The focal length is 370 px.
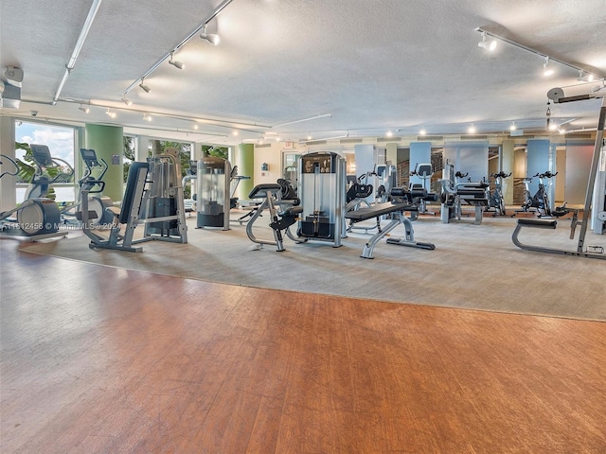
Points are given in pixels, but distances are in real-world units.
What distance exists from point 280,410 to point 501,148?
14283 mm

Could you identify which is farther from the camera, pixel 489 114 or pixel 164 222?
pixel 489 114

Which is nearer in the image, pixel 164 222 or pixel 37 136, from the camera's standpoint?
pixel 164 222

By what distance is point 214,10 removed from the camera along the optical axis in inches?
152

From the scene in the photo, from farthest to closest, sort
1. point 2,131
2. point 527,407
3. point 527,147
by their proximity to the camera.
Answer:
point 527,147
point 2,131
point 527,407

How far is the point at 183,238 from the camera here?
18.9 feet

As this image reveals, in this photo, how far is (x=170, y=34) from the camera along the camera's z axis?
4477 millimetres

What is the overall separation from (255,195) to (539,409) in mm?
4201

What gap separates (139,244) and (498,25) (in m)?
5.63

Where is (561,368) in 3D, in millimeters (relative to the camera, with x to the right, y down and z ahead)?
(1288, 704, 1823)

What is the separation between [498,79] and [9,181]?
10615mm

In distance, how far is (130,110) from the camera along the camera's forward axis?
339 inches

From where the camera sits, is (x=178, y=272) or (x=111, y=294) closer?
(x=111, y=294)

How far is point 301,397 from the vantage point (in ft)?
5.08

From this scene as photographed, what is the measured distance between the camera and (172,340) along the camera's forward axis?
211 cm

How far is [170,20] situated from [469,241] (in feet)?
17.6

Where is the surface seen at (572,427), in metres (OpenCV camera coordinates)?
(1.00, 0.75, 1.36)

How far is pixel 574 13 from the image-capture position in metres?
3.88

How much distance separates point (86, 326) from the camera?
232 centimetres

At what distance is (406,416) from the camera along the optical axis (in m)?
1.43

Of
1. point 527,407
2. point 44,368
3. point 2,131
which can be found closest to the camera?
point 527,407

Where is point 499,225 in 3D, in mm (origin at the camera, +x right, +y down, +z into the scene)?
(4576, -33, 8539)

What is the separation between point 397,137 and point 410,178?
1.62 metres
